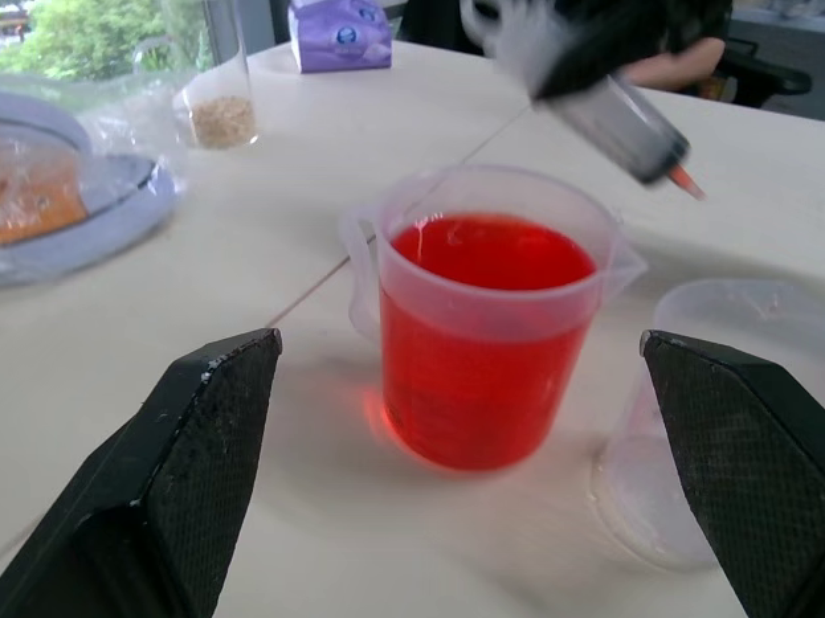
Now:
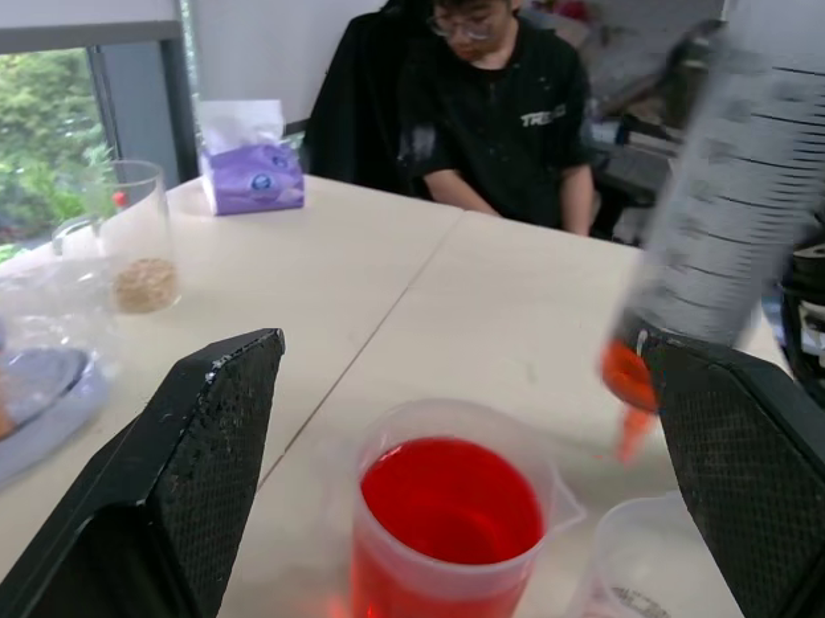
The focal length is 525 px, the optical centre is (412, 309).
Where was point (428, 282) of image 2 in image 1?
[514, 135]
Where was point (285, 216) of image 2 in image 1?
[370, 75]
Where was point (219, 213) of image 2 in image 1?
[304, 70]
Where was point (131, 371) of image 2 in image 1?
[203, 192]
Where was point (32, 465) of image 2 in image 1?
[106, 257]
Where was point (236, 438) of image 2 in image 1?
on the gripper
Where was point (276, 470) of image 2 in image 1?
[328, 280]
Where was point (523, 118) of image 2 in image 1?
out of view
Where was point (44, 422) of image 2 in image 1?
[115, 216]
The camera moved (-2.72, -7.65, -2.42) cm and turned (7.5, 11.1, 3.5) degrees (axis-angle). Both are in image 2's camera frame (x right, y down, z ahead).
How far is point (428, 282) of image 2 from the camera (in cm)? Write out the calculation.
Match in image 1: (514, 135)
Lens distortion: small
With the camera's turn undone = (514, 135) rotated by (-7.5, -11.1, -3.5) degrees = (401, 208)
Parallax in y = 208 − 282 = -74 px
Pixels from centre = 208 − 309 = -101 px
Depth = (focal length × move down − pixels from centre × move ahead) / parallax = (525 × (-7.65) − (-101) × (-2.42)) / (-74) = (-4016.25 − 244.42) / (-74) = -4260.67 / (-74) = 57.6 cm
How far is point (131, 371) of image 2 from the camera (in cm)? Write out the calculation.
Match in image 1: (203, 192)
Lens distortion: small
With the camera's turn undone = (203, 192) rotated by (-7.5, -11.1, -3.5) degrees = (74, 271)
Parallax in y = 271 − 371 = -100 px
Pixels from centre = 271 − 309 = -38 px
Depth = (focal length × move down − pixels from centre × move ahead) / parallax = (525 × (-7.65) − (-38) × (-2.42)) / (-100) = (-4016.25 − 91.96) / (-100) = -4108.21 / (-100) = 41.1 cm
